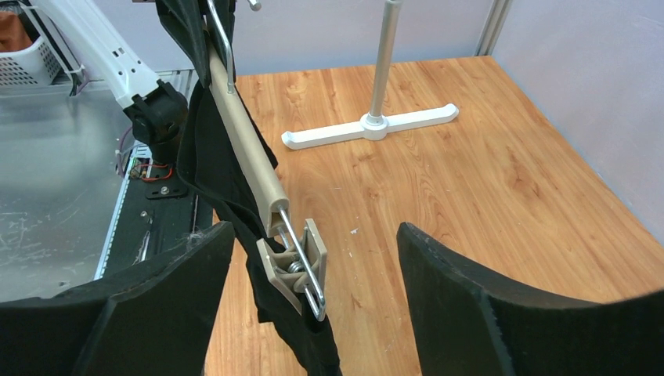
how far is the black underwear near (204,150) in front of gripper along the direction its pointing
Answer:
9.7 cm
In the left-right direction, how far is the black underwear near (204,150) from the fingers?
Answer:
left 8.5 cm
